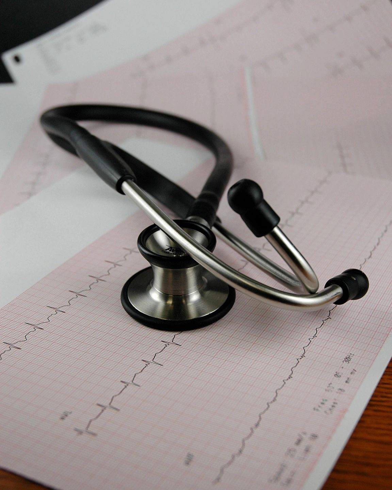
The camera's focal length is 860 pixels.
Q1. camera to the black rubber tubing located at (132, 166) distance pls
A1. 0.447 metres.

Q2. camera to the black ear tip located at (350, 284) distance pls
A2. 0.335 metres.

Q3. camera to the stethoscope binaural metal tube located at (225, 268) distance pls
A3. 0.317 metres.

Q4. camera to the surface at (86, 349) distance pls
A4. 0.331 metres.

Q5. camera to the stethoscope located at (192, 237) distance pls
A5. 0.341 metres.

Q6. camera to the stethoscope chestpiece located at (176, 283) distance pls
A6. 0.342 metres.

